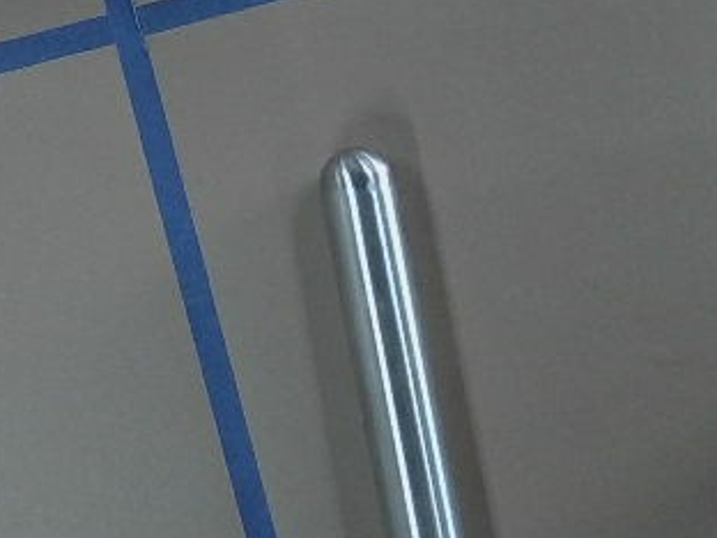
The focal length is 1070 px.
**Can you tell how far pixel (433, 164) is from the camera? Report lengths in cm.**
around 35.4 centimeters

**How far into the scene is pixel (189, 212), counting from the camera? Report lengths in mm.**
around 347 millimeters

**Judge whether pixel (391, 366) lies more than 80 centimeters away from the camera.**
no

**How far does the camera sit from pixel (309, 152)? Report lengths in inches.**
around 13.7 inches

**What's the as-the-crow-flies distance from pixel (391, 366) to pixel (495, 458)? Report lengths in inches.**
around 2.1 inches

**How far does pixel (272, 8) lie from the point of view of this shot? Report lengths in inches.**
around 13.4 inches

